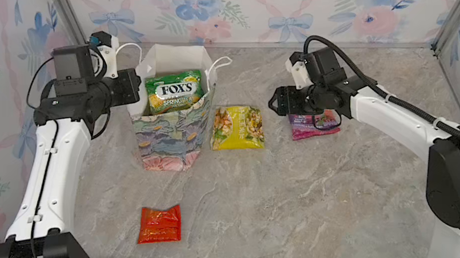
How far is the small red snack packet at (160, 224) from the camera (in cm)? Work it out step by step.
Real span ≈ 9.5 cm
Opposite edges: (139, 224), (181, 223)
Apparent span = √((181 − 139)² + (224 − 223)²) = 42 px
Focal length ≈ 370 px
Depth = focal length × real span / apparent span = 370 × 9.5 / 42 = 83.7 cm
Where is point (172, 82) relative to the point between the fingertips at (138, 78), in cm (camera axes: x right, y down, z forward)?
6.5, 0.7, 5.0
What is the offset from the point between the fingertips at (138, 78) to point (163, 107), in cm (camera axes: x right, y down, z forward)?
4.9, 6.5, 2.7
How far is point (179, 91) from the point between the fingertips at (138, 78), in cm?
9.9
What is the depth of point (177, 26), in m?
1.217
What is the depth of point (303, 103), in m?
0.821
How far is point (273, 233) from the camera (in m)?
0.857
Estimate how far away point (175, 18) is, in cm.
118.9
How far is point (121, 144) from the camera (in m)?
0.999
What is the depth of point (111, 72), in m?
0.717
